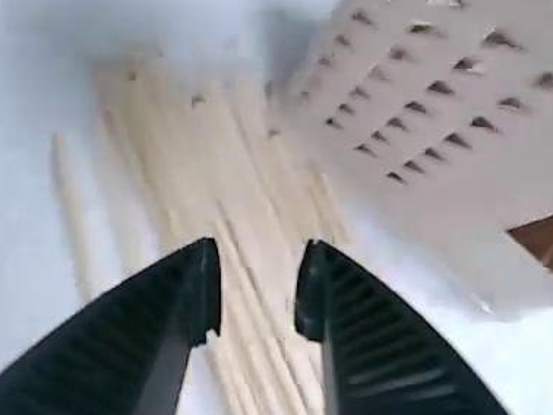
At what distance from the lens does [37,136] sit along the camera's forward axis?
26.8cm

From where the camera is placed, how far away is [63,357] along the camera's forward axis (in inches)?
3.83

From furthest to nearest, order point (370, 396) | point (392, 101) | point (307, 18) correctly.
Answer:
1. point (307, 18)
2. point (392, 101)
3. point (370, 396)

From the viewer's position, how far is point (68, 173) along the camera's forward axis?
26.8 cm

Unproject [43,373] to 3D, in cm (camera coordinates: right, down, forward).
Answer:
(-3.3, 2.3, 9.4)

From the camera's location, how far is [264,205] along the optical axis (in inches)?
10.97

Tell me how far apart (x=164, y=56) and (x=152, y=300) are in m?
0.191

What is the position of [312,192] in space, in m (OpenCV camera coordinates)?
(0.015, -0.007, 0.283)

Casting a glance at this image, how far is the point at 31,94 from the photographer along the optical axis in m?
0.271

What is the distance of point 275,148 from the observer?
0.932 feet

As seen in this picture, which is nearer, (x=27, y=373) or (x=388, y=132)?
(x=27, y=373)

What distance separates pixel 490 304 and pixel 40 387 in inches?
9.11

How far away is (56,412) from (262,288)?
18.8 centimetres

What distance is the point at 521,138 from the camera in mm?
184

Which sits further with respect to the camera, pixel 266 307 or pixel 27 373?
pixel 266 307

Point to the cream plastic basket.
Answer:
[458, 94]

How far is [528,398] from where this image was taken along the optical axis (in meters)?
0.287

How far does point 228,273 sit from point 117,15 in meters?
0.123
